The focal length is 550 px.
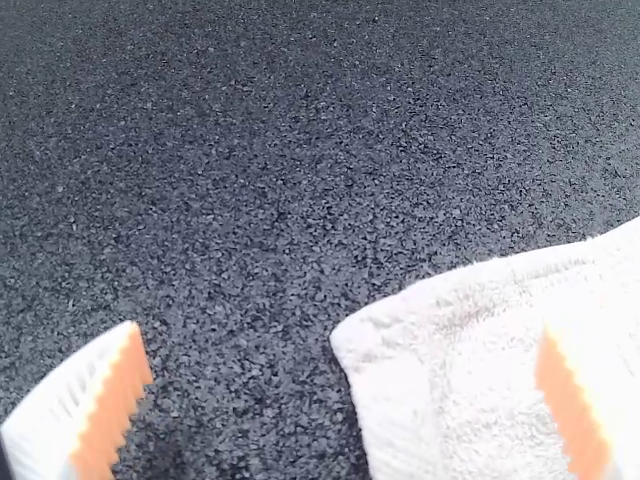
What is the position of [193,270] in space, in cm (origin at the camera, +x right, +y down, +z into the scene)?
(-4.3, 0.6, 14.7)

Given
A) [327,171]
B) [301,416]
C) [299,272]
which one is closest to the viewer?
[301,416]

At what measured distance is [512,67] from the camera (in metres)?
0.217

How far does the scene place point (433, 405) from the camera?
12.6 centimetres

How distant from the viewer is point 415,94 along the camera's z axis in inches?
7.79

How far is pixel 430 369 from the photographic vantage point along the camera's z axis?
0.425ft

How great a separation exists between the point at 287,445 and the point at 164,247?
0.219ft

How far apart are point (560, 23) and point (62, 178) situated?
247 millimetres

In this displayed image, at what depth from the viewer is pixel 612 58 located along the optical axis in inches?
9.35

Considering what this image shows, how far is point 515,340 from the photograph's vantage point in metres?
0.140

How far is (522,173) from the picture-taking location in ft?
0.587

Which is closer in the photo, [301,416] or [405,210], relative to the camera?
[301,416]

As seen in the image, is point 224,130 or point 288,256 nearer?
point 288,256

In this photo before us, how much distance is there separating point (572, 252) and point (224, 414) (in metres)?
0.109

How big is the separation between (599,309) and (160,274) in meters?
0.128

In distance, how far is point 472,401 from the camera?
0.426ft

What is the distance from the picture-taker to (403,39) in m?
0.220

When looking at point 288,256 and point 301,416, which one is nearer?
point 301,416

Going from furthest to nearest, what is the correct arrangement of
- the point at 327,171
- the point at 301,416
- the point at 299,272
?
the point at 327,171 → the point at 299,272 → the point at 301,416

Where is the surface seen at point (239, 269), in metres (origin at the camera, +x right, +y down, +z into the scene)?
(-0.030, 0.005, 0.148)

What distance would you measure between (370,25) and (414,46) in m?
0.023

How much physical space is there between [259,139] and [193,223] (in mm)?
39

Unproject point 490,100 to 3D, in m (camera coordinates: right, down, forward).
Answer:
(0.055, -0.058, 0.201)
